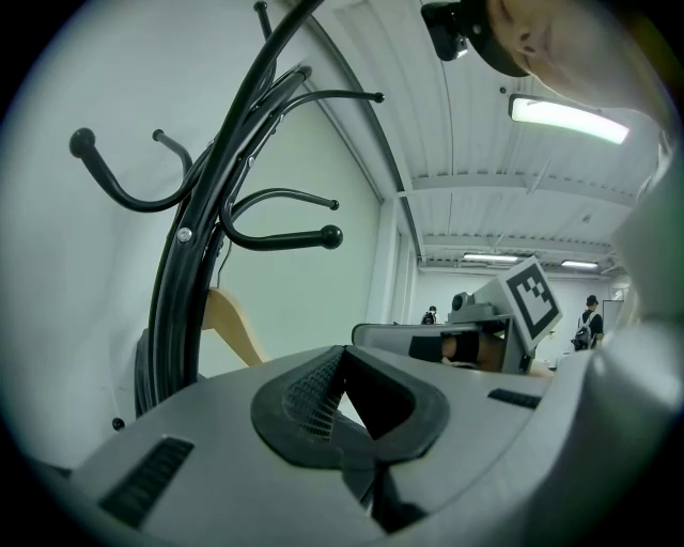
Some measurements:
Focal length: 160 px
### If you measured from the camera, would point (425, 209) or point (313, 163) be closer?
Point (313, 163).

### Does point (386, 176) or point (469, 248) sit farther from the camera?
Point (469, 248).

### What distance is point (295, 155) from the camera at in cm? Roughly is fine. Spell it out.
Seventy-one centimetres.

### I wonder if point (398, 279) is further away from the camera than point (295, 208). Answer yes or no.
Yes.

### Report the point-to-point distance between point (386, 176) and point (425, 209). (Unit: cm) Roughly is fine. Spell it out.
One hundred eighteen centimetres.

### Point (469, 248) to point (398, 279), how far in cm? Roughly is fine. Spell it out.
One hundred seventy centimetres.

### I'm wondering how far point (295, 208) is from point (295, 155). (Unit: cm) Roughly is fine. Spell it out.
Twenty-nine centimetres.

